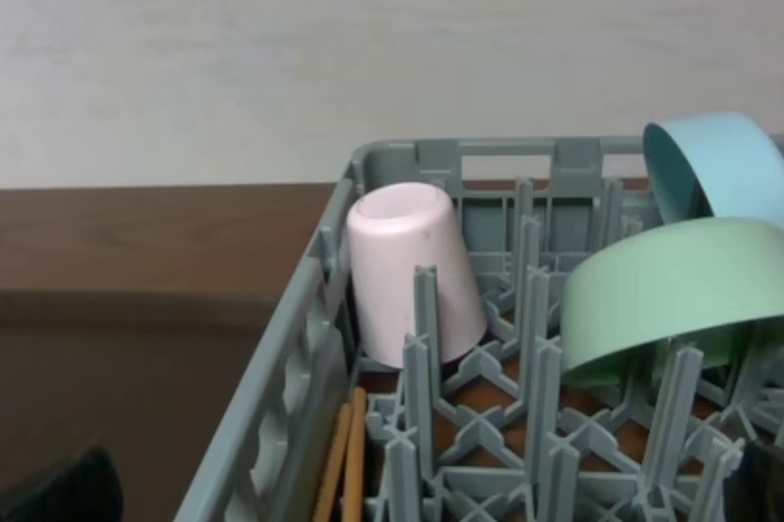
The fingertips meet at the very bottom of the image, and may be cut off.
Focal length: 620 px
Please say if the light-blue bowl located at (712,150) is on the left or right of the tool.
[A] left
[B] right
B
How far must the end effector move forward until its tips are level with the white-pink cup located at (405,235)?
[A] 11.4 centimetres
[B] 22.2 centimetres
B
How far forward of the tool tip is the light-blue bowl located at (712,150), along the tool axis?
[A] 5.9 centimetres
[B] 9.6 centimetres
[C] 24.9 centimetres
[D] 15.4 centimetres
C
Is my end effector aligned on the white-pink cup located at (405,235) inside 3.4 centimetres?
[A] No
[B] Yes
A
